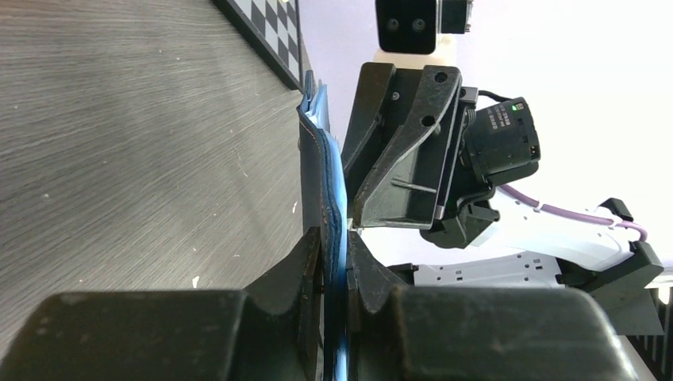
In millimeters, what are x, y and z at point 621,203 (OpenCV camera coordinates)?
(343, 15, 409)

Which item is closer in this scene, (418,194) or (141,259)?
(418,194)

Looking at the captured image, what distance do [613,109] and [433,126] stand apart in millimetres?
700

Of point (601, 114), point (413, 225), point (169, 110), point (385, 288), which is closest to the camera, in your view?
point (385, 288)

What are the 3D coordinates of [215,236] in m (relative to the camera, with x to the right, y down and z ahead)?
(-0.115, 0.043, 0.325)

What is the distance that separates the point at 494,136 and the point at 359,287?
0.236 metres

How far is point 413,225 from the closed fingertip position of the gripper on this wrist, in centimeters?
7.2

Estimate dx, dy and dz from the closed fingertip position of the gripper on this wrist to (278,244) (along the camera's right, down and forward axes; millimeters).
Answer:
(-72, 49, 292)

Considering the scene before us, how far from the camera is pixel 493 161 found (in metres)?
0.282

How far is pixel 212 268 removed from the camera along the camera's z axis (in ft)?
1.032

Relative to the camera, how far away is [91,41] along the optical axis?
23.5 cm

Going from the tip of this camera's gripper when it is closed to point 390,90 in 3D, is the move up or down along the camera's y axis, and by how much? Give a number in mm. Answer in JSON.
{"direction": "up", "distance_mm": 83}

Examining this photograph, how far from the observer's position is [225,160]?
36.3 cm

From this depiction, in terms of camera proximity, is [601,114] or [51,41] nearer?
[51,41]

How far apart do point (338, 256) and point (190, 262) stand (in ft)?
0.740

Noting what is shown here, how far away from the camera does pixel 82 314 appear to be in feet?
0.106

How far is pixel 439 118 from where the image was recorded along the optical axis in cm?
19.2

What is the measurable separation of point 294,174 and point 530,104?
50.5cm

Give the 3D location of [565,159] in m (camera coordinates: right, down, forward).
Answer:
(0.484, -0.066, 0.717)

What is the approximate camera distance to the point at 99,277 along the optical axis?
0.212 m

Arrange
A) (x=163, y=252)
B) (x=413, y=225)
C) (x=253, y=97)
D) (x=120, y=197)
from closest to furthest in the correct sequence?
(x=413, y=225), (x=120, y=197), (x=163, y=252), (x=253, y=97)

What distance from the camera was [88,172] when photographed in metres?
0.217

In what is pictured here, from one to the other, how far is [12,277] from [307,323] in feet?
0.596

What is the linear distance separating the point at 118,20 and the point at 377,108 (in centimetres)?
21.5

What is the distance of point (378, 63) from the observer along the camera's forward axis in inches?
8.85

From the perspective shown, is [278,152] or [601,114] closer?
[278,152]

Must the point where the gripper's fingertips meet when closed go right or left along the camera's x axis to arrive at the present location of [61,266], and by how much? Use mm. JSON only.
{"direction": "left", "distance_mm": 153}
